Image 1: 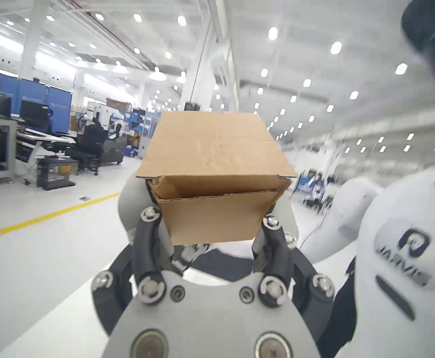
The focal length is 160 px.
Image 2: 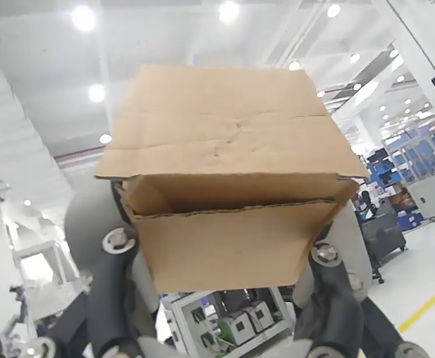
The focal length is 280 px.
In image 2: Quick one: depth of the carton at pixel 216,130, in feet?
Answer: 0.3 feet
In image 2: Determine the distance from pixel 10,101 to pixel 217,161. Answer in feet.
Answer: 23.3 feet
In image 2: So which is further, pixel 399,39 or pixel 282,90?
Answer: Pixel 399,39
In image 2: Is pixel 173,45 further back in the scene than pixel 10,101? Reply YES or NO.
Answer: YES
